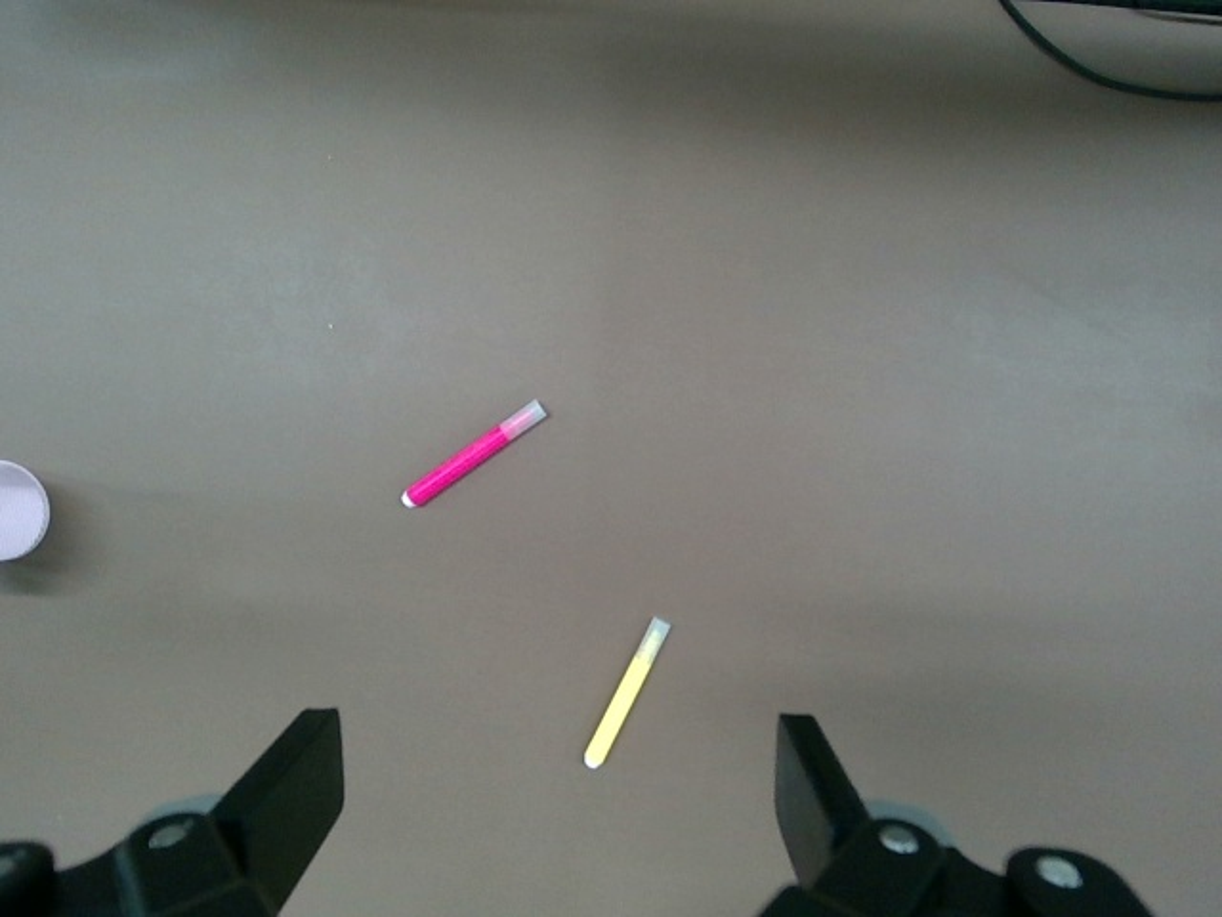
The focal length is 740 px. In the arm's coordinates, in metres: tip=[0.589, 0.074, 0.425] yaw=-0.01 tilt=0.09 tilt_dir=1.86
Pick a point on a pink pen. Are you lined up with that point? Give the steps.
Pink pen: at (503, 434)
Where the gripper would land: (612, 522)
Gap right in the picture: about -0.087 m
Gap up in the picture: about 0.070 m
Picture right, in the arm's axes = (cos(yaw), sin(yaw)) = (cos(-0.01), sin(-0.01)) = (1.000, -0.010)
Picture up, in the arm's axes = (-sin(yaw), cos(yaw)) = (0.010, 1.000)
Move = gap right * picture right + gap up * picture up = -0.087 * (1.000, -0.010) + 0.070 * (0.010, 1.000) = (-0.086, 0.071) m
New position = tip + move = (0.589, 0.074) + (-0.086, 0.071) = (0.503, 0.145) m
Length of the move = sqrt((-0.086)^2 + 0.071^2) = 0.112 m
Lined up (within 0.02 m)? 0.112 >= 0.02, so no
